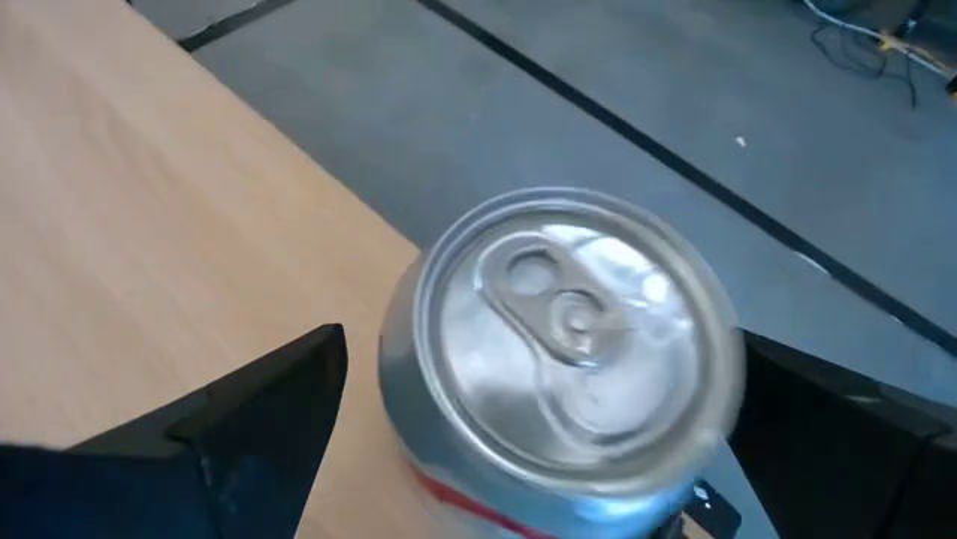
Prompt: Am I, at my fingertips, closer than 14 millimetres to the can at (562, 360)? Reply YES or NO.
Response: NO

